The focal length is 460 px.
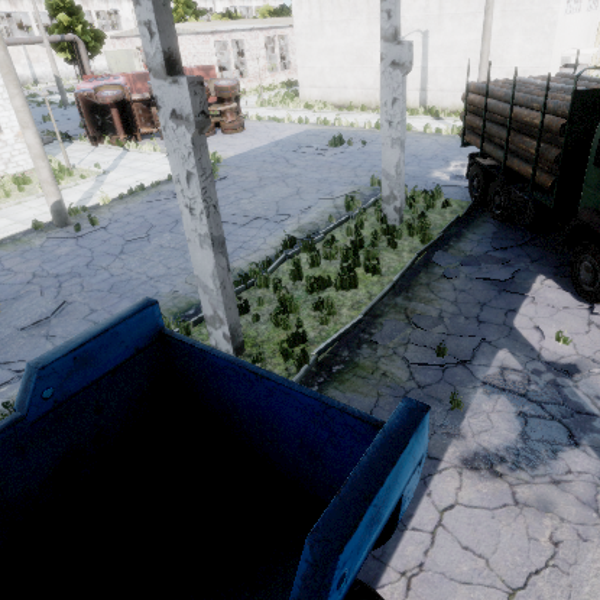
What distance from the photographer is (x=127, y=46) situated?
4218cm

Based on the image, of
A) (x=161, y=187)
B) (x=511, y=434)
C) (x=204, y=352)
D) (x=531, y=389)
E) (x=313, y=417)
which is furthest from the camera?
(x=161, y=187)

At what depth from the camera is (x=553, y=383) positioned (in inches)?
292

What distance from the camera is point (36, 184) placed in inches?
792

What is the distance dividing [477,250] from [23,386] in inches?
413

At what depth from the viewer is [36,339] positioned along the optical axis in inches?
395

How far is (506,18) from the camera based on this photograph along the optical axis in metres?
22.5

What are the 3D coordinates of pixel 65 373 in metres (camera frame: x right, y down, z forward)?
(-1.83, 0.57, 3.85)

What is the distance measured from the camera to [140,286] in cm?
1157

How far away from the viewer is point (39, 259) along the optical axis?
13477 millimetres

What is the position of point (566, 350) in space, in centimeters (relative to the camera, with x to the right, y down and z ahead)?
(481, 90, 806)

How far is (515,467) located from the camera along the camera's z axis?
20.4ft

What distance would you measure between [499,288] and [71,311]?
961 centimetres

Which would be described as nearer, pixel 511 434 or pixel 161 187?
pixel 511 434

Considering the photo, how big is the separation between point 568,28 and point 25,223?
93.6 ft

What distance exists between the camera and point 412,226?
41.9 feet

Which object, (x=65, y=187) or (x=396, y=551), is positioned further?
(x=65, y=187)

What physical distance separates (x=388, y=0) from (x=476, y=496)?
10.7m

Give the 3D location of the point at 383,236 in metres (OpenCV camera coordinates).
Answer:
(2.40, -1.82, 12.81)

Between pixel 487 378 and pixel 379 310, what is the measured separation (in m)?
2.75

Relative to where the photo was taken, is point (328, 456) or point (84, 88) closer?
point (328, 456)

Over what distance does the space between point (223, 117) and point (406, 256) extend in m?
18.5

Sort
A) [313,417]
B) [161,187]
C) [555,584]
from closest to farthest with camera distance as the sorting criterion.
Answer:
[313,417], [555,584], [161,187]
